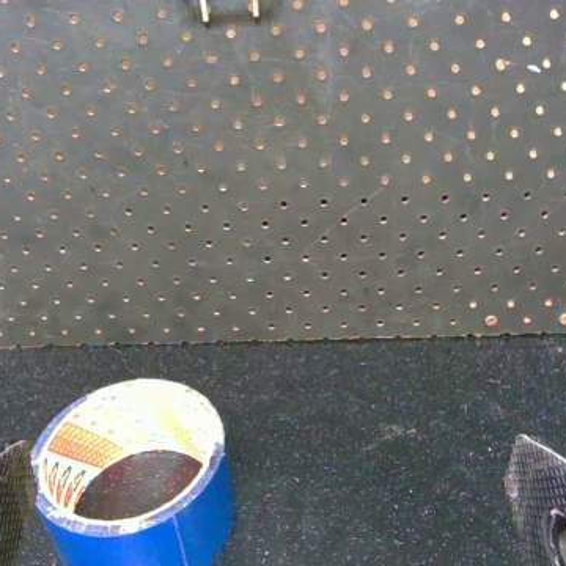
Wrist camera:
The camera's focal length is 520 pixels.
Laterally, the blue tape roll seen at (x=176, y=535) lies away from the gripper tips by 0.041 meters to the left.
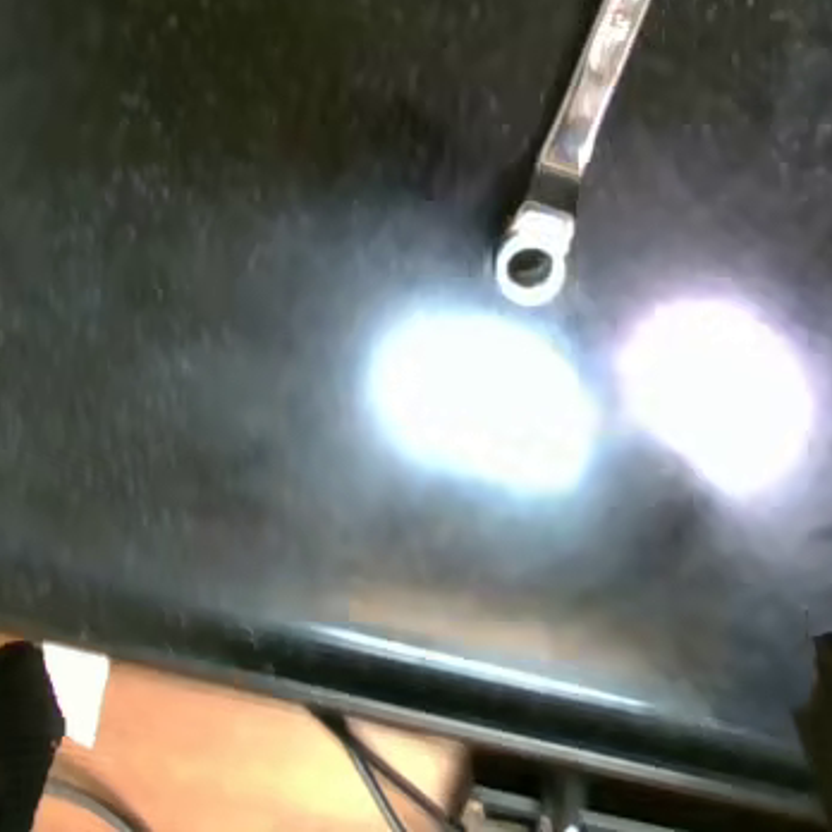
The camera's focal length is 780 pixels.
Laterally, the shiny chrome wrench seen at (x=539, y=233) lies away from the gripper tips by 0.026 meters to the right.
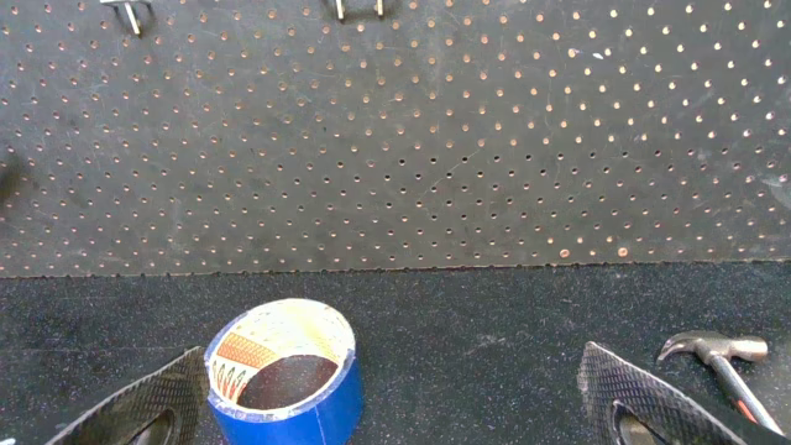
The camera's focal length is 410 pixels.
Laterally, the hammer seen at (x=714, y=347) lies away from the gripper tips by 0.208 meters to the right.
